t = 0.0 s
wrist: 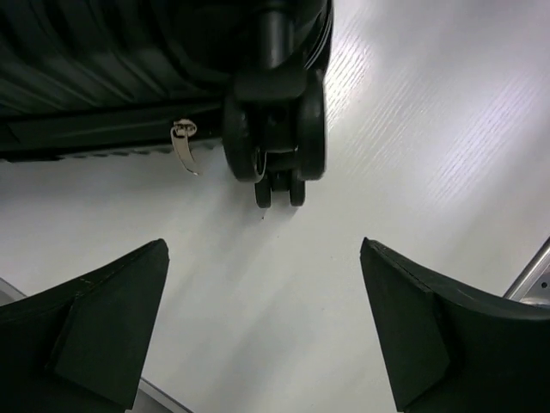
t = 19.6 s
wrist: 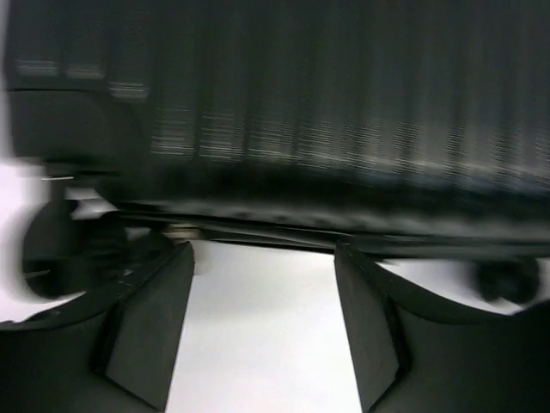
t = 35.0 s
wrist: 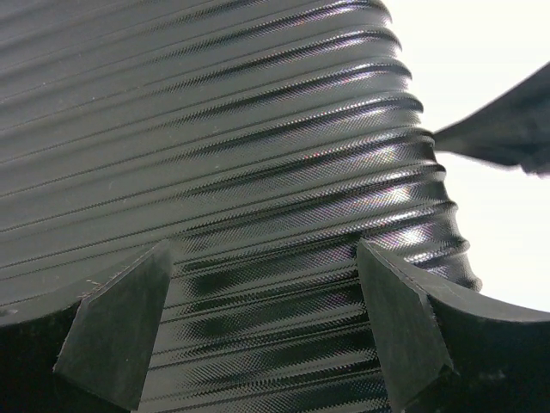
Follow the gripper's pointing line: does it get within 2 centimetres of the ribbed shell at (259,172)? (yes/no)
yes
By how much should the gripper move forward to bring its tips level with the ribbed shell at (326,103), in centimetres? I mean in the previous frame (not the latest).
About 6.3 centimetres, forward only.
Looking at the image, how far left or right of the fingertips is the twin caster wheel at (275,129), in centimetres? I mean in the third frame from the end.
For the twin caster wheel at (275,129): 0.6 centimetres to the right.
